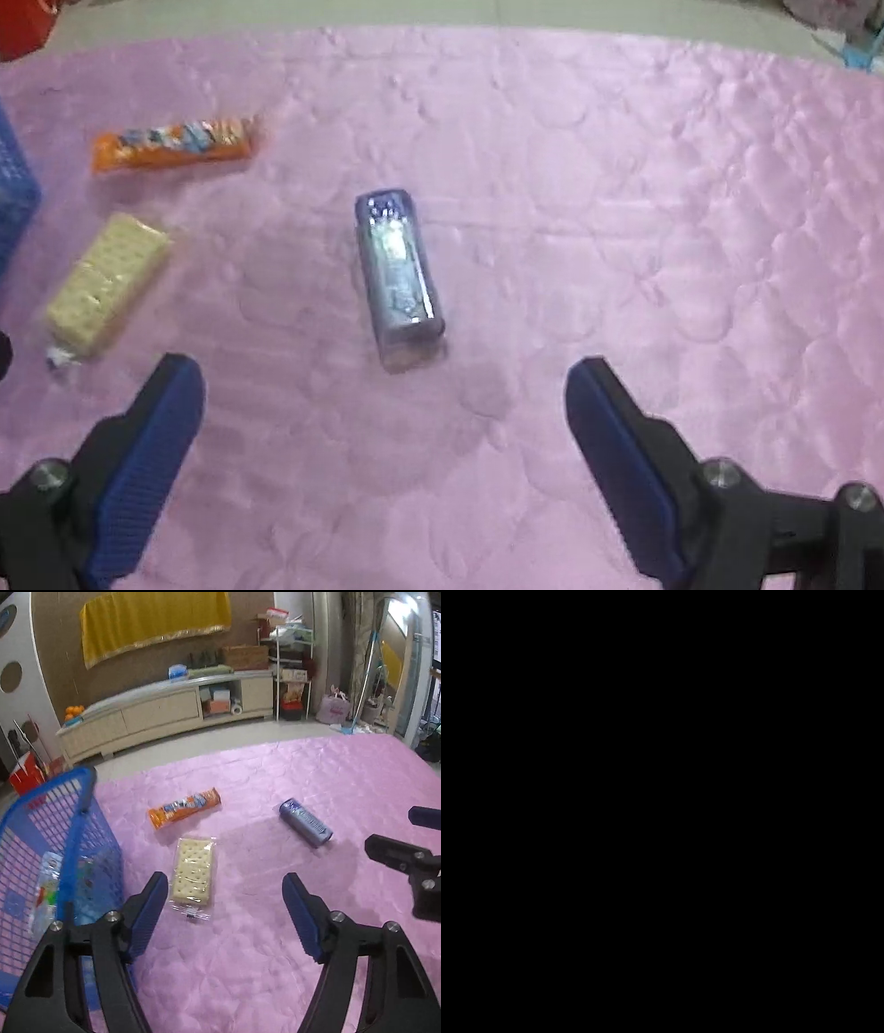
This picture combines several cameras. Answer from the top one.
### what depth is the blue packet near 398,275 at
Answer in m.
0.242 meters from the camera.

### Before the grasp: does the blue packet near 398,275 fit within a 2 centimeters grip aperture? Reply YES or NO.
NO

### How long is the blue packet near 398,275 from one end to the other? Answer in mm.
I'd say 88 millimeters.

